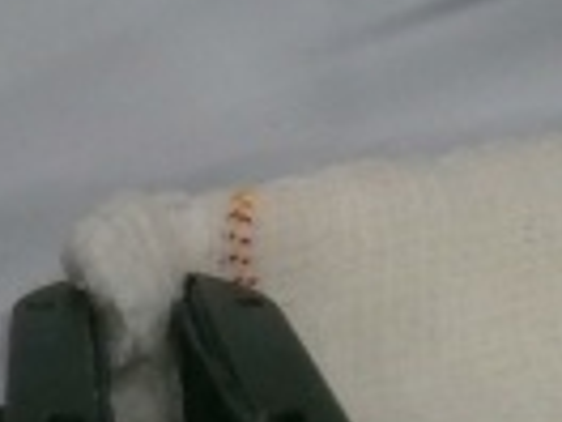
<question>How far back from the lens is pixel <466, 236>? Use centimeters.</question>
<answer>11.5 centimeters or so.</answer>
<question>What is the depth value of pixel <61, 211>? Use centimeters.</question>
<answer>It's roughly 12.8 centimeters from the lens.</answer>
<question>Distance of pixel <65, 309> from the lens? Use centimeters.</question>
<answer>Pixel <65, 309> sits about 9.4 centimeters away.</answer>
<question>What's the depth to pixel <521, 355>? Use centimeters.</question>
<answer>About 11.2 centimeters from the camera.</answer>
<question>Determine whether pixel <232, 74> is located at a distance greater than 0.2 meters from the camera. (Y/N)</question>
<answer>N</answer>
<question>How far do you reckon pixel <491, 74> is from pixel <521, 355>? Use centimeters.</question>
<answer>Close to 6.7 centimeters.</answer>
